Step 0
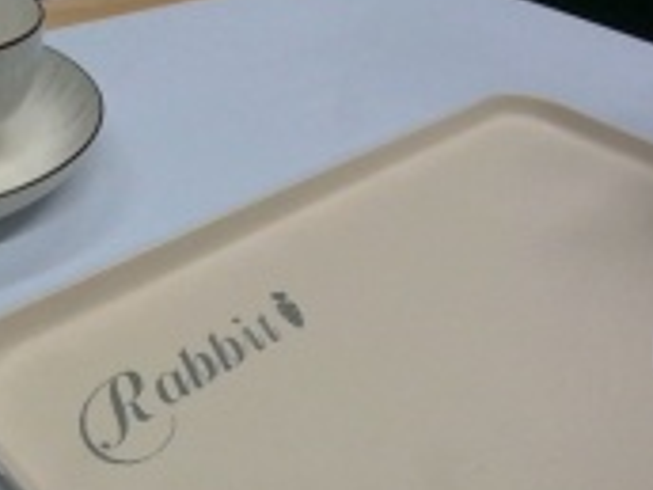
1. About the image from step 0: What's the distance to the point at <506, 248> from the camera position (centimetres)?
Approximately 37.6 centimetres.
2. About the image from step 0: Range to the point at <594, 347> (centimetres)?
Somewhere near 33.2 centimetres.
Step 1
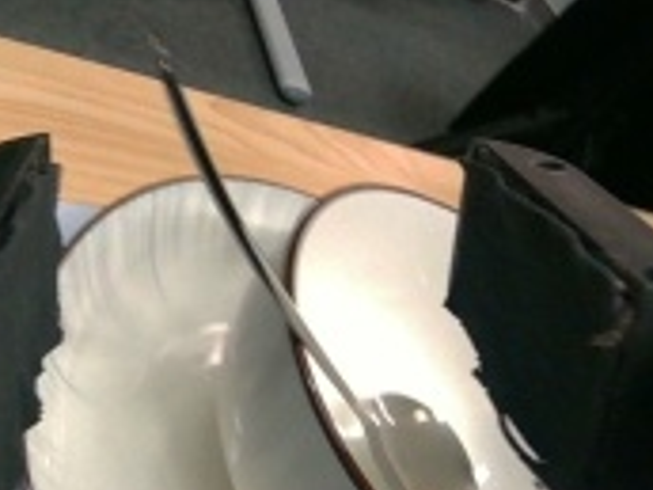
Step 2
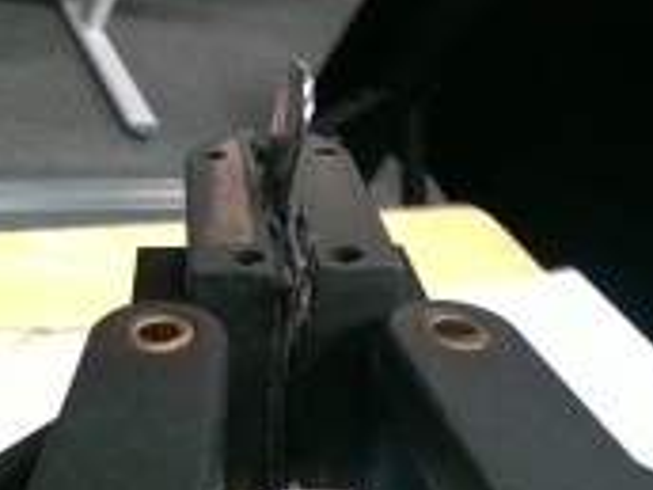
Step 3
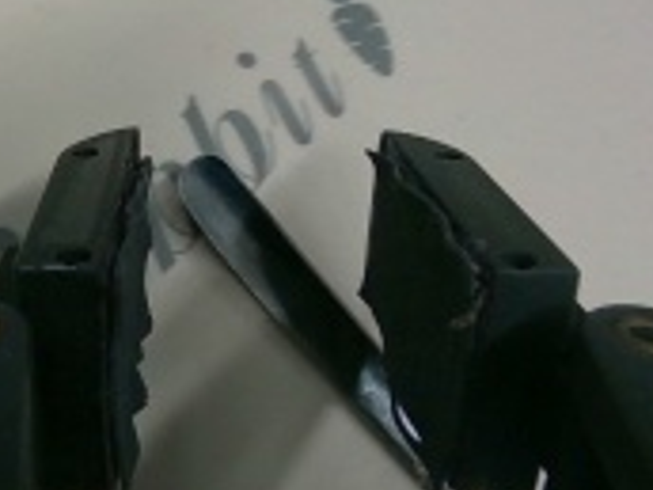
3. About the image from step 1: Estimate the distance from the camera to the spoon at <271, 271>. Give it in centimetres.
It's 17.8 centimetres away.
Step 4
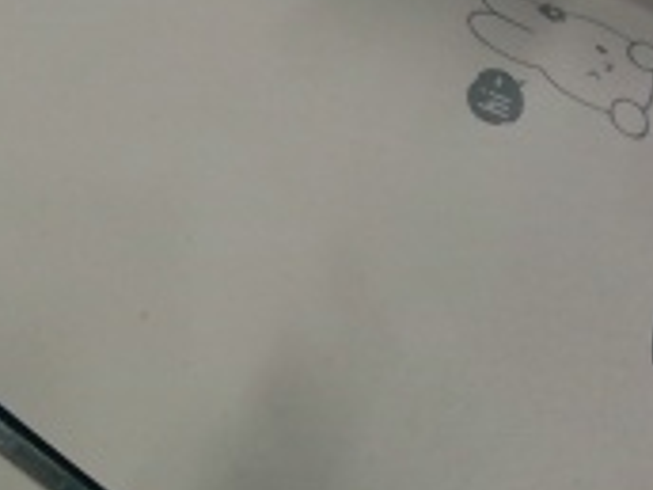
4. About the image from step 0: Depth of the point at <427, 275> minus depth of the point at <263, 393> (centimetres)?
Approximately 7.4 centimetres.
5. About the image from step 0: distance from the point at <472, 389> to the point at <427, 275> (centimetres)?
Just about 6.3 centimetres.
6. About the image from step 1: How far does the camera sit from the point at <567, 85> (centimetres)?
Maybe 156.0 centimetres.
